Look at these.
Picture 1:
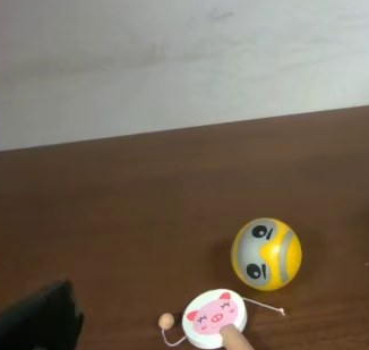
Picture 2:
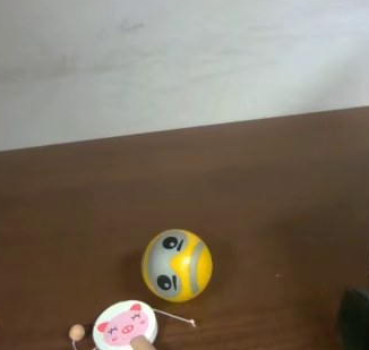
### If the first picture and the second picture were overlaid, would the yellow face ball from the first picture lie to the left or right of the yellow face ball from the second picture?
Right

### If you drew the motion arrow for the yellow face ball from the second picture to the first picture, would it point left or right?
Right

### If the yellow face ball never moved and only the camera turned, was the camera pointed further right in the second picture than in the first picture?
Yes

